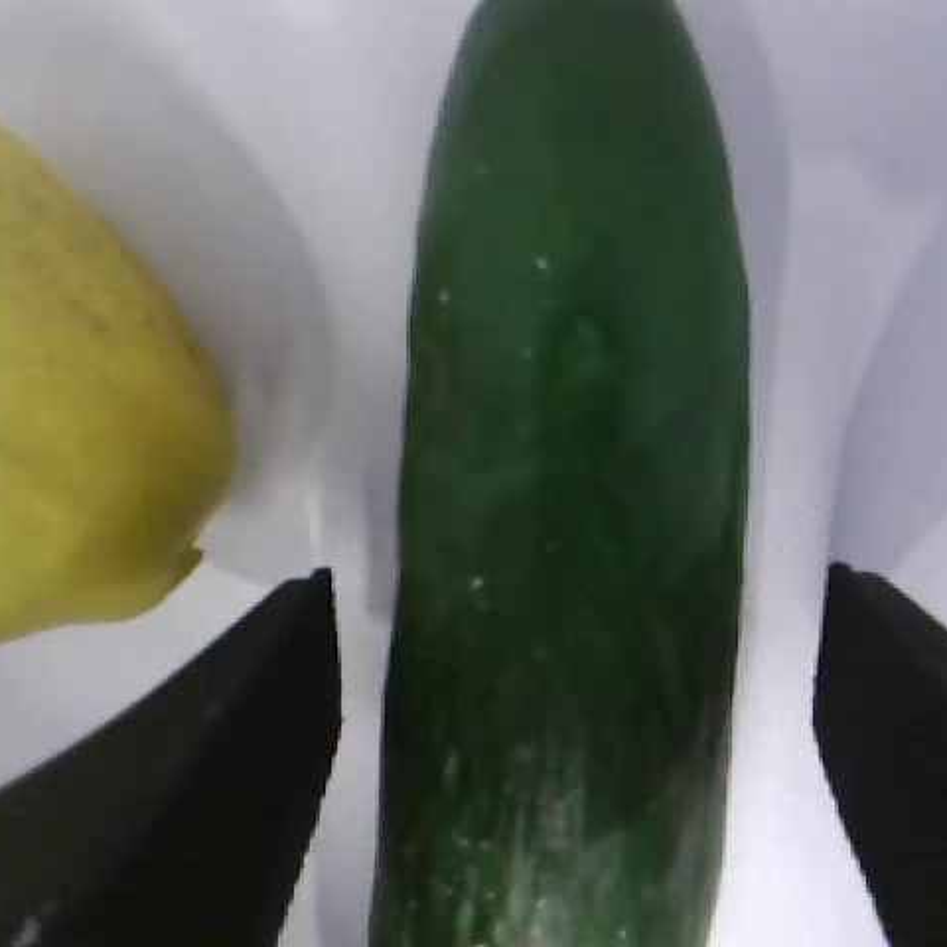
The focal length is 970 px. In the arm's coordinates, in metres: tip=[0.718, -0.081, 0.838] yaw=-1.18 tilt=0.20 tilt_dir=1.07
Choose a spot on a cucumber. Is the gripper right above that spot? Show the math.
Cucumber: at (569, 496)
Going straight down, the gripper lands at: (573, 641)
Gap right in the picture ≈ 0.000 m
Gap up in the picture ≈ 0.025 m
Picture right, in the arm's axes = (cos(yaw), sin(yaw)) = (cos(-1.18), sin(-1.18)) = (0.381, -0.925)
Picture up, in the arm's axes = (-sin(yaw), cos(yaw)) = (0.925, 0.381)
Move = gap right × picture right + gap up × picture up = 0.000 × (0.381, -0.925) + 0.025 × (0.925, 0.381) = (0.023, 0.010) m
Goal = tip + move = (0.718, -0.081) + (0.023, 0.010) = (0.741, -0.071) m
Distance to move = √(0.023² + 0.010²) = 0.025 m
Lined up (within 0.02 m)? 0.025 ≥ 0.02, so no
